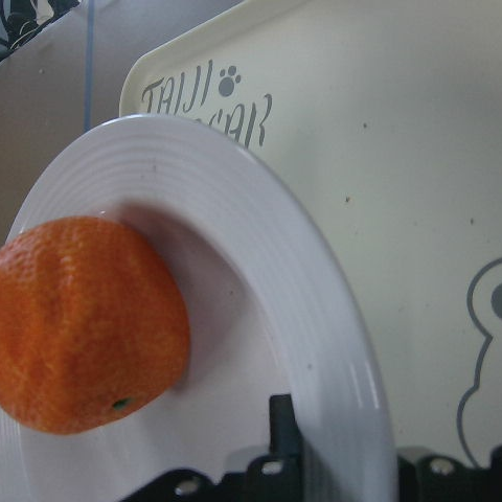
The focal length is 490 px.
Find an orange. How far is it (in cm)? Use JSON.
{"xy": [80, 332], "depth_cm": 15.9}
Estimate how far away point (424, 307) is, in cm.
21.4
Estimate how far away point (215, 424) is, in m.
0.183
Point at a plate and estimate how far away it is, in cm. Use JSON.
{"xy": [277, 326], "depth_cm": 13.1}
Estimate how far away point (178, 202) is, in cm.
15.0
